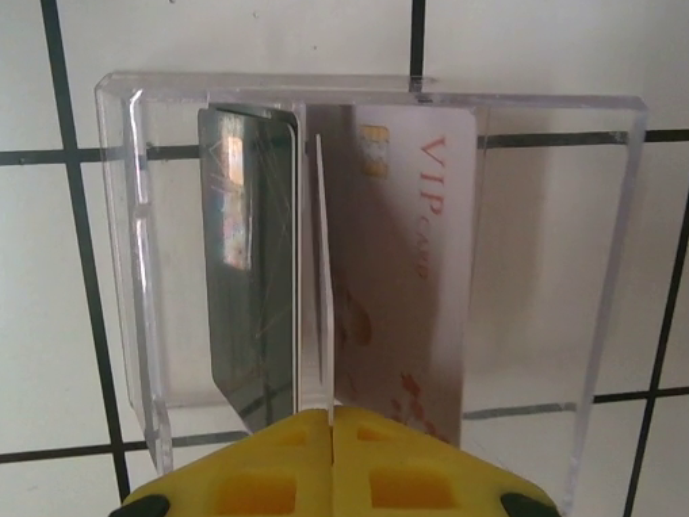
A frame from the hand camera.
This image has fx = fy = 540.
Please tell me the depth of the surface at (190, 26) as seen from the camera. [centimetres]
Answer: Somewhere near 14.1cm.
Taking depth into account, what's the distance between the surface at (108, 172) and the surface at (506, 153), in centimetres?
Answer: The distance is about 12.1cm.
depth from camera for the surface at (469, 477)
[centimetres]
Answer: The camera is 6.8cm from the surface at (469, 477).
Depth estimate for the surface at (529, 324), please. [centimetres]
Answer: That's 19.3cm.
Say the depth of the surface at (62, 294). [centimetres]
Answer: The surface at (62, 294) sits about 16.0cm away.
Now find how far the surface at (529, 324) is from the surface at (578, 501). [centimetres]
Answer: 8.9cm
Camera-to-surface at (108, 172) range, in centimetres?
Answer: 15.0cm or so.
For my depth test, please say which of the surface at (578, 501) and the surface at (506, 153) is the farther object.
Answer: the surface at (578, 501)
